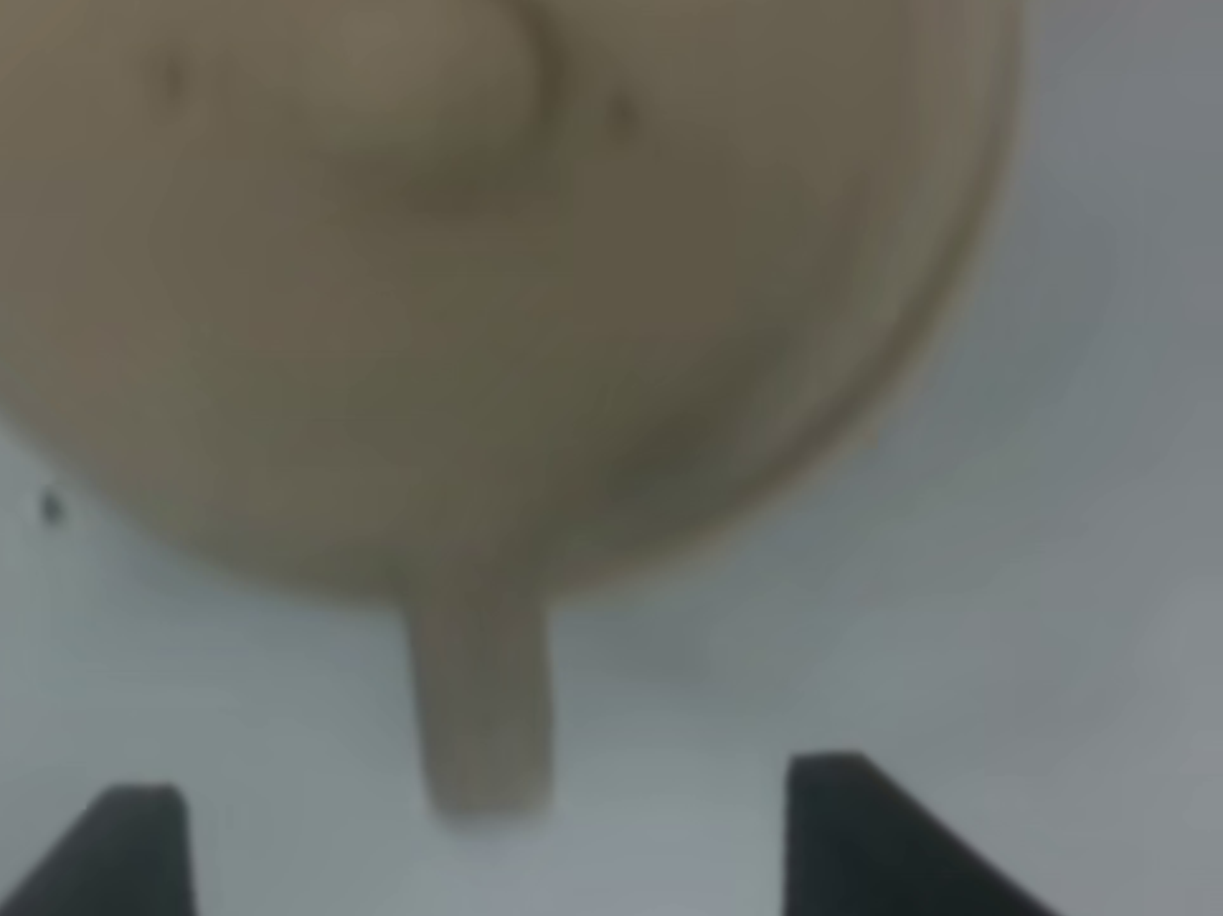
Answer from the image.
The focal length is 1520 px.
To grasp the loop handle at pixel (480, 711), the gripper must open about 0.015 m.
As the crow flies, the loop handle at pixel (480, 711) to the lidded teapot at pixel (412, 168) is 0.060 m.
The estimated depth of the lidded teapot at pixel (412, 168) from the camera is 0.154 m.
